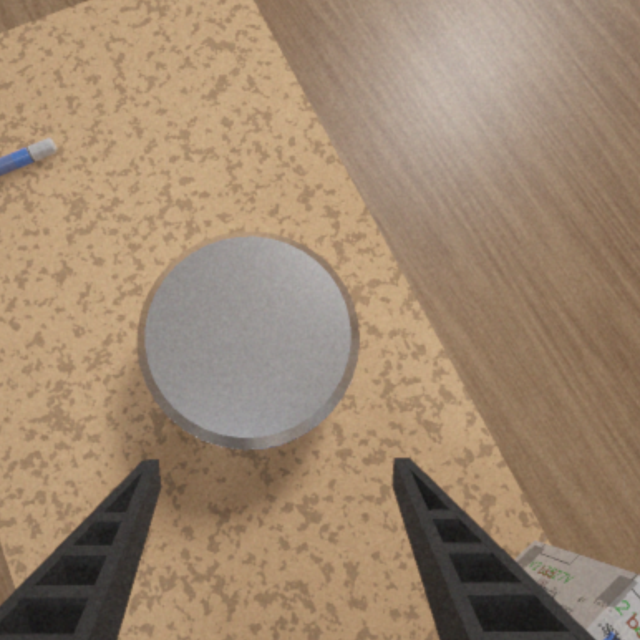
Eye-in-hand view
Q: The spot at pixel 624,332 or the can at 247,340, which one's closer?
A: That would be the can at 247,340.
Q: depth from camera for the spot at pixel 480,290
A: I'd estimate 25.0 centimetres.
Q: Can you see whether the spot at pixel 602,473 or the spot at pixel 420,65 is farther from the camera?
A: That's the spot at pixel 420,65.
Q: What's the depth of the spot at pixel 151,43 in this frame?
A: Its depth is about 26.5 centimetres.
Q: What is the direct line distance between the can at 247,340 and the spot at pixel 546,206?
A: ~16.0 centimetres
